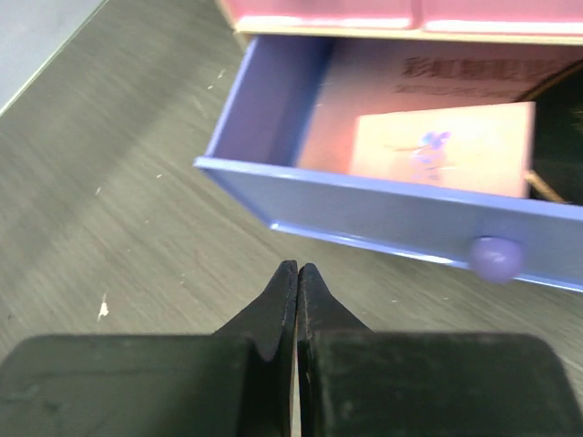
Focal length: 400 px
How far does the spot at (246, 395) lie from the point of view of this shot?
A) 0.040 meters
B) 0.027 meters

A) 0.040 meters

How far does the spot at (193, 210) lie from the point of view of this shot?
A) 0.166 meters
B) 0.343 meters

B) 0.343 meters

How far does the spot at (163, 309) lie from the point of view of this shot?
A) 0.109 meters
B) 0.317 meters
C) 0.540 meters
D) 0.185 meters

B) 0.317 meters

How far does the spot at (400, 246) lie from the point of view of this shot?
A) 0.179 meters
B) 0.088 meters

A) 0.179 meters

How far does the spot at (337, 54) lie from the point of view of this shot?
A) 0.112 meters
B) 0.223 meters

B) 0.223 meters

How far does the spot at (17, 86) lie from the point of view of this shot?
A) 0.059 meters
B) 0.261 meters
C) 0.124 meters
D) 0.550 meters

D) 0.550 meters

